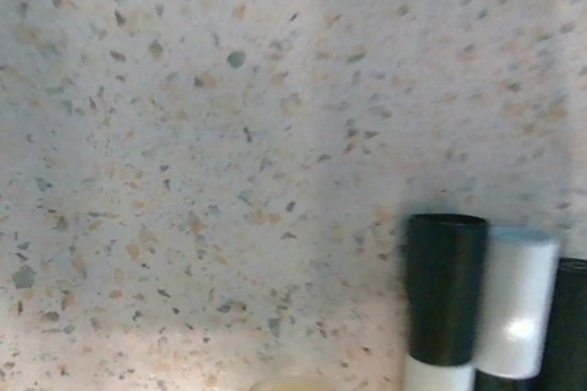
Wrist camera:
(1) Guess the length of the white cap at <523, 253>. In cm, please. Round it. Format: JSON
Solution: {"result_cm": 3}
(2) Find the distance between the black cap at <563, 385> and the white cap at <523, 253>. In cm, please. Round it. Format: JSON
Solution: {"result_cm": 3}
